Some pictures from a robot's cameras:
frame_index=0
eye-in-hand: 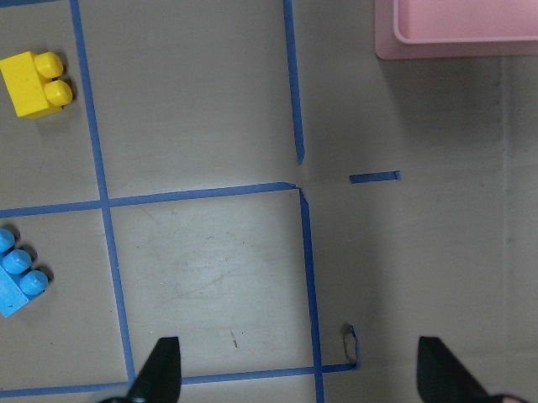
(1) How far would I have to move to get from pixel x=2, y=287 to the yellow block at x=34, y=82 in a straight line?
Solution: It comes to 239 millimetres.
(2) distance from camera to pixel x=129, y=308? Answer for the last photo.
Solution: 498 millimetres.
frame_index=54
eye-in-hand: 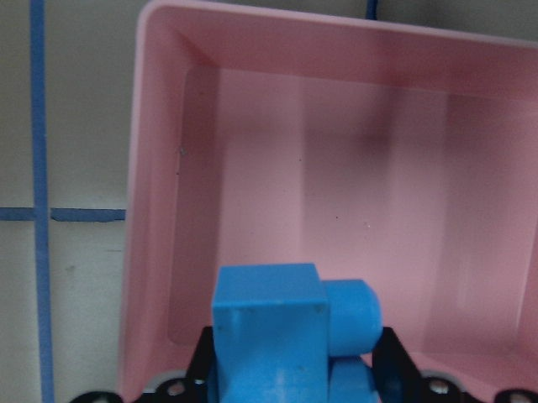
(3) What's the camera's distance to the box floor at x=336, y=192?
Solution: The depth is 312 millimetres.
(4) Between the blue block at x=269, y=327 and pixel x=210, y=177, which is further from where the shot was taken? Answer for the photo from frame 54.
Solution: Pixel x=210, y=177 is farther.
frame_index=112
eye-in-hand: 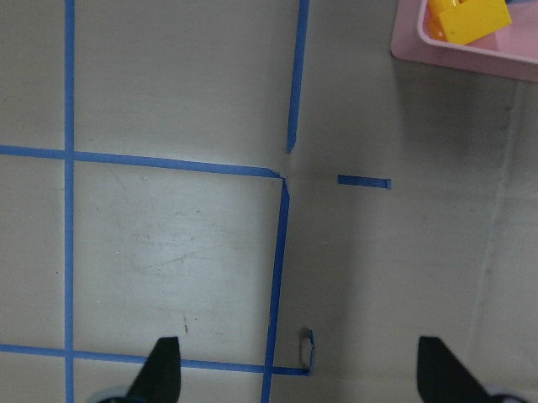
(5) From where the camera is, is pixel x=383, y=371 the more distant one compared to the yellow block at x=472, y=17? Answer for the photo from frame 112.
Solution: yes
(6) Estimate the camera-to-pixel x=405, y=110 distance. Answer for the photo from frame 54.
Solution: That's 305 millimetres.
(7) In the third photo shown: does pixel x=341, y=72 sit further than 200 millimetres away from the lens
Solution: yes
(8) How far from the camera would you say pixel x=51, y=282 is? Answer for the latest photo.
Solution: That's 461 millimetres.
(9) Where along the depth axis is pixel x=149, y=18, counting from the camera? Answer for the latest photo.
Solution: Maybe 397 millimetres.
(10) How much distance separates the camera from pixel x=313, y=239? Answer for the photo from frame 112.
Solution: Somewhere near 453 millimetres.
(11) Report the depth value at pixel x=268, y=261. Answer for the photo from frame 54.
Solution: It's roughly 317 millimetres from the lens.
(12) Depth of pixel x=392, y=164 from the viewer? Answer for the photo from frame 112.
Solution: Depth: 434 millimetres.
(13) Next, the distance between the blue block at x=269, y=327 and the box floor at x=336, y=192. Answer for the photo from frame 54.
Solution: Somewhere around 197 millimetres.
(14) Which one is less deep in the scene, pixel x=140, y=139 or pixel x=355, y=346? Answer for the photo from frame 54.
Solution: Pixel x=355, y=346, it seems.
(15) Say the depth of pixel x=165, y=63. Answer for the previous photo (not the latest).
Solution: 230 millimetres from the camera.
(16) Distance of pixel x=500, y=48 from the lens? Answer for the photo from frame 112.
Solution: Somewhere near 407 millimetres.
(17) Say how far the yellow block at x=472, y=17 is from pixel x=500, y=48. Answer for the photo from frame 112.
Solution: roughly 53 millimetres
